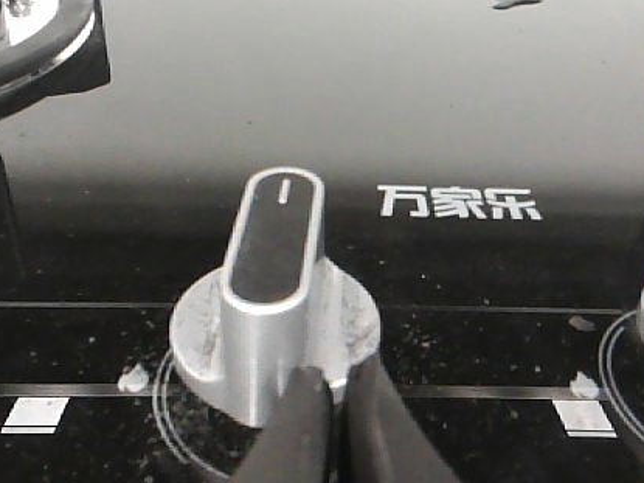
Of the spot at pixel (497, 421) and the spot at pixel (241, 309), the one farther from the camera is the spot at pixel (497, 421).
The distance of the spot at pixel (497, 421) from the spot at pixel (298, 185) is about 7 cm.
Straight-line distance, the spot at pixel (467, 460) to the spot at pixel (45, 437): 9 cm.
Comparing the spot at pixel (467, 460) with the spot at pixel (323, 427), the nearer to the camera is the spot at pixel (323, 427).
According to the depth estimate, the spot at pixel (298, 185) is 16 cm from the camera.
